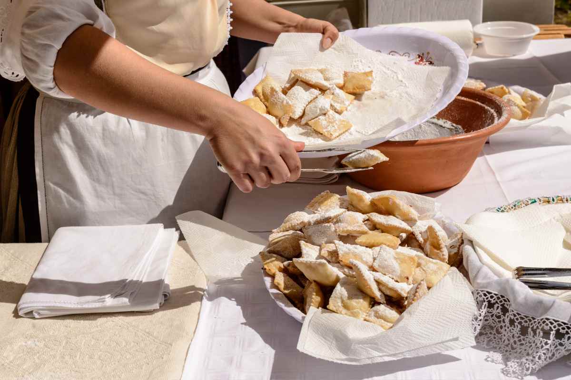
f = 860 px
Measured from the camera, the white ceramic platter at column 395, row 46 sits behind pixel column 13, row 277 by 339 mm.
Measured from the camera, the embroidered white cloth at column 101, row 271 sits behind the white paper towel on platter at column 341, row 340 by 198 mm.
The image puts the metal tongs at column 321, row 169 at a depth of 1197 mm.
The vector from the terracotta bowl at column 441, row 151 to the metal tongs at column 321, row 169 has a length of 202 mm.
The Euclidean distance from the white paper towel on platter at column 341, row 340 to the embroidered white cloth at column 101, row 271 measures 379 mm.
